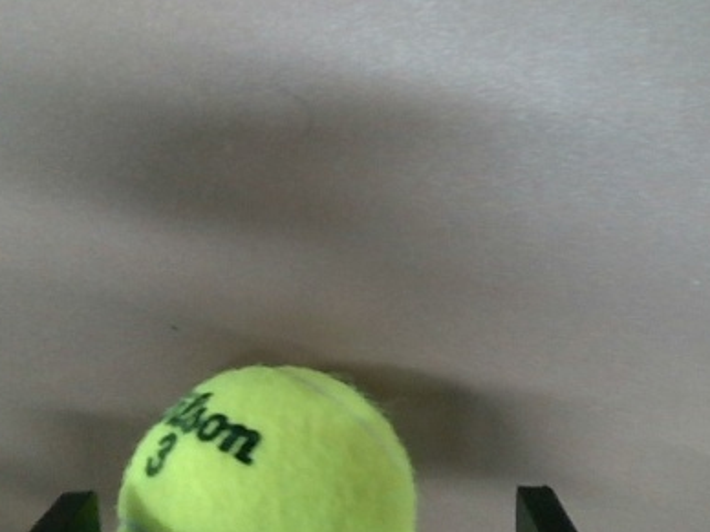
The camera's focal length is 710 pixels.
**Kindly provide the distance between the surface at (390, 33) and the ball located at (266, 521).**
About 115 millimetres.

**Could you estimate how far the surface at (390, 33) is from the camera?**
About 172 millimetres.

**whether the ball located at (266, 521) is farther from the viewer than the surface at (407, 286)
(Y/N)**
N.

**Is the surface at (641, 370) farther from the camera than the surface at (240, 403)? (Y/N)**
Y.

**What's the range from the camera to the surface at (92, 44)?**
About 176 millimetres.

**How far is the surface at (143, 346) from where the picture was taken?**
About 190 millimetres.

